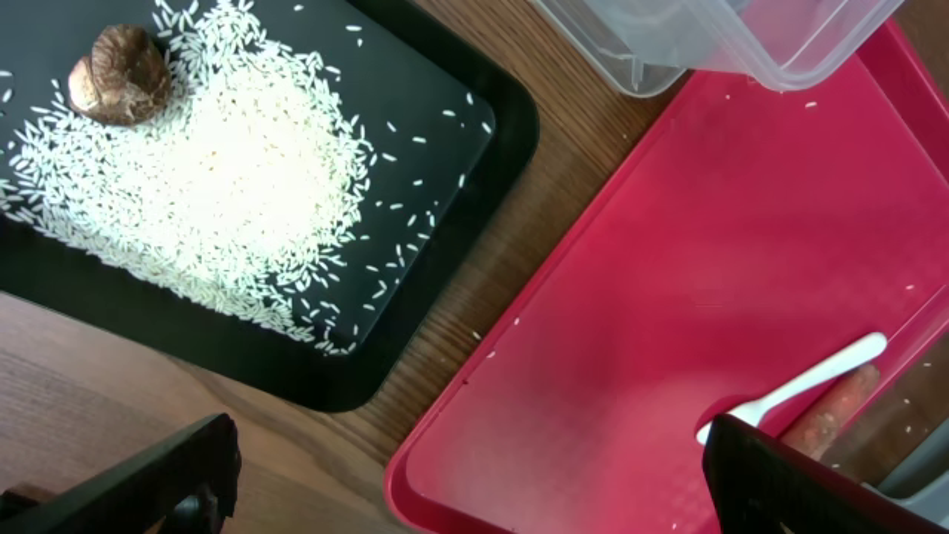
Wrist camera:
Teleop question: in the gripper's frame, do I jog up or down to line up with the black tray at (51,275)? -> It's down in the gripper's frame.
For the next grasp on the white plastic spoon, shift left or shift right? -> Right, I think.
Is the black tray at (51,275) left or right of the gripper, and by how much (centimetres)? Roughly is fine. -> Around 19 cm left.
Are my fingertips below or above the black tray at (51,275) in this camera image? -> In the camera image, the fingertips are below the black tray at (51,275).
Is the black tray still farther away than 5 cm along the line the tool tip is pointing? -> yes
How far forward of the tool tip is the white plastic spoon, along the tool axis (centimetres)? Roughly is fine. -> Approximately 22 cm.
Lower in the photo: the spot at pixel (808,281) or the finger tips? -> The finger tips are lower in the photo.
